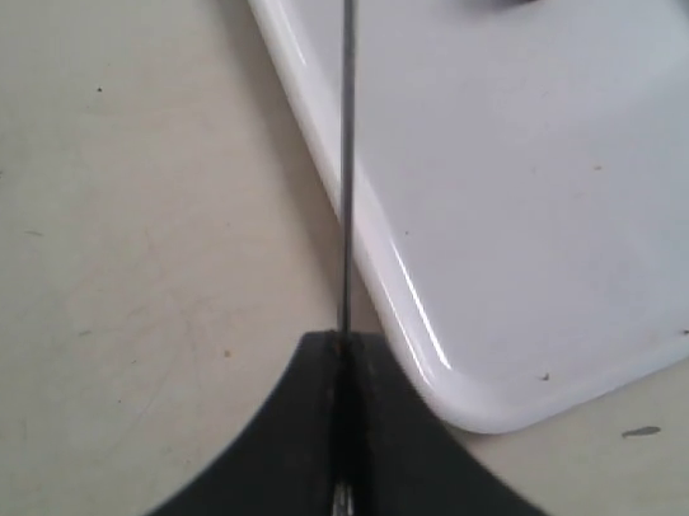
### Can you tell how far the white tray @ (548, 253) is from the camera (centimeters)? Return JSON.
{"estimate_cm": 24.4}

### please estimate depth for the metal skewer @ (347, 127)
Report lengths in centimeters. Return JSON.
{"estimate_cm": 25.5}

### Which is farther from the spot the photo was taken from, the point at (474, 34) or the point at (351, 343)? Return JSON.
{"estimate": "point at (474, 34)"}

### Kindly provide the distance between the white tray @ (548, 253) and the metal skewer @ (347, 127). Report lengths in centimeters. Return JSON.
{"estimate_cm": 9.4}

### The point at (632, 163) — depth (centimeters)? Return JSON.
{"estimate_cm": 25.3}

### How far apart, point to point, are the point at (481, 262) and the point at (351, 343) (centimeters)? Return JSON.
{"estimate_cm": 14.3}

